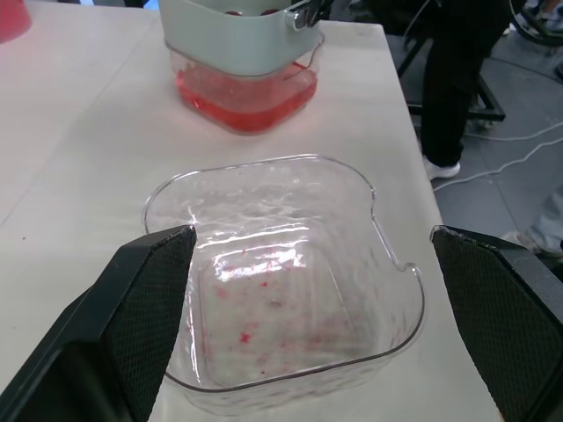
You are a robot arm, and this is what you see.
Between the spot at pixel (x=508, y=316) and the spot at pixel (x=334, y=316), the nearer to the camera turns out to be the spot at pixel (x=508, y=316).
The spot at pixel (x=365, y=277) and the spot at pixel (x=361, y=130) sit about 200 mm from each other.
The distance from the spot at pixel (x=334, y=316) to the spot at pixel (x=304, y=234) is 77 mm.
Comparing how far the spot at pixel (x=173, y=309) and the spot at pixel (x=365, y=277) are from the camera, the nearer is the spot at pixel (x=173, y=309).
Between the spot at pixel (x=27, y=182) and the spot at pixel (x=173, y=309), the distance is 332 mm.
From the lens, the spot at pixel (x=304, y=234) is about 302 mm away.
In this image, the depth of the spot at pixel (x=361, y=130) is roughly 409 mm.
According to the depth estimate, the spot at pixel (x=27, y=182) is 327 mm from the camera.
